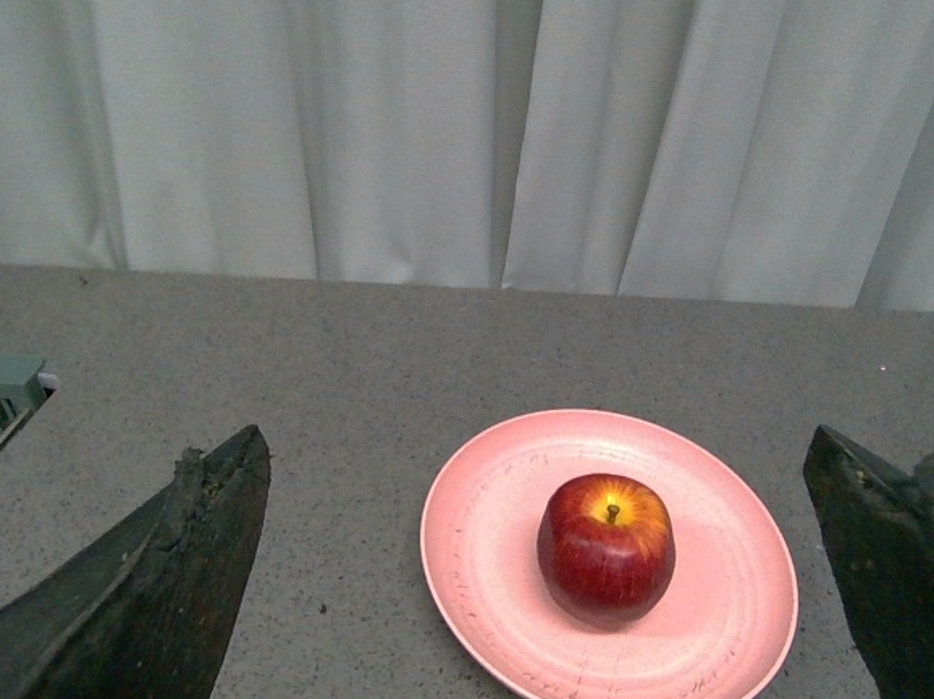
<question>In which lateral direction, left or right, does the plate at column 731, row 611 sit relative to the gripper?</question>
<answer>Right.</answer>
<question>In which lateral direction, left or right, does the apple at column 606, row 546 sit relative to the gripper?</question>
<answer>Right.</answer>
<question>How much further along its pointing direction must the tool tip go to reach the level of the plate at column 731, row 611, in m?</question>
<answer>Roughly 0.169 m.</answer>
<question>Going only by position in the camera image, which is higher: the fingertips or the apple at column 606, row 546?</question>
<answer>The fingertips.</answer>
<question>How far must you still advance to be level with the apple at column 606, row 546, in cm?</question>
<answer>Roughly 15.6 cm.</answer>
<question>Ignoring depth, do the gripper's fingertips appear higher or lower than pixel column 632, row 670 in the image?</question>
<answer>Higher.</answer>
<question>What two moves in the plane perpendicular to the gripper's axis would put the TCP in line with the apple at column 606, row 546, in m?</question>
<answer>0.061 m to the right, 0.200 m down.</answer>
